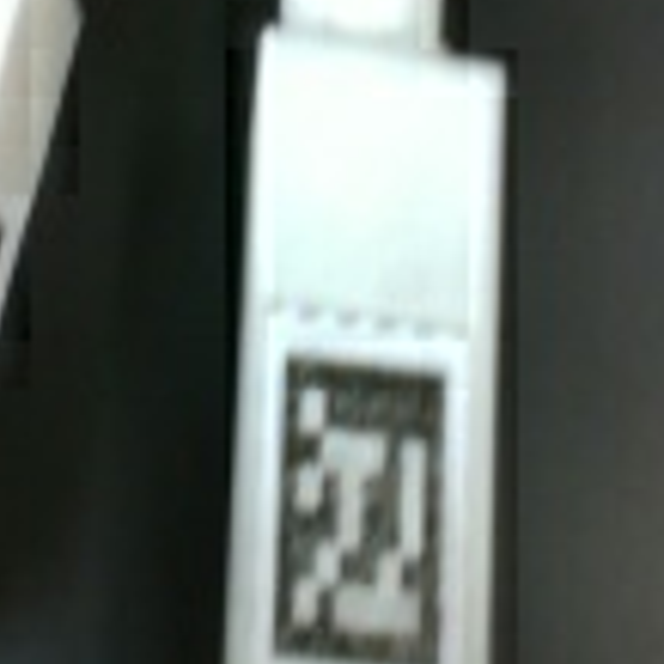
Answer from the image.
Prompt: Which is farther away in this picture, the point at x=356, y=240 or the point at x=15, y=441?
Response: The point at x=15, y=441

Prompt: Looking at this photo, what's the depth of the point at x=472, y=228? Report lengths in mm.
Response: 115 mm

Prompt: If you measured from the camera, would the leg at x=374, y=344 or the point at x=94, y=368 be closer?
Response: The leg at x=374, y=344

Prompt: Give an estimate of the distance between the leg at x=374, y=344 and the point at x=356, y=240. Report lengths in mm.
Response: 7 mm

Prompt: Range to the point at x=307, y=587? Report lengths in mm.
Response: 111 mm

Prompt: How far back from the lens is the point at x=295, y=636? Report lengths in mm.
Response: 111 mm

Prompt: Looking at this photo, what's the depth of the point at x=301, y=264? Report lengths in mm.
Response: 113 mm

